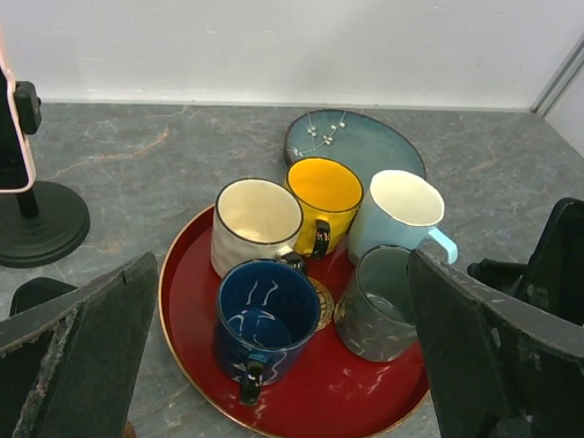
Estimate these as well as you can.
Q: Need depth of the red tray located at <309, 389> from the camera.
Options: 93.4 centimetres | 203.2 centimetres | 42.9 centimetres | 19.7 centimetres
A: 42.9 centimetres
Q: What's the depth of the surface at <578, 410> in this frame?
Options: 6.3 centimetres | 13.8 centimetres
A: 6.3 centimetres
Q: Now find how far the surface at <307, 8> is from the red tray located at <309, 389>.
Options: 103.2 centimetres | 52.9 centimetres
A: 52.9 centimetres
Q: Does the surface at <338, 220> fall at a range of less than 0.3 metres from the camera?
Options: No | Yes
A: No
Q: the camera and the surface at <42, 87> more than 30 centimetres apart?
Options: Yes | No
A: Yes
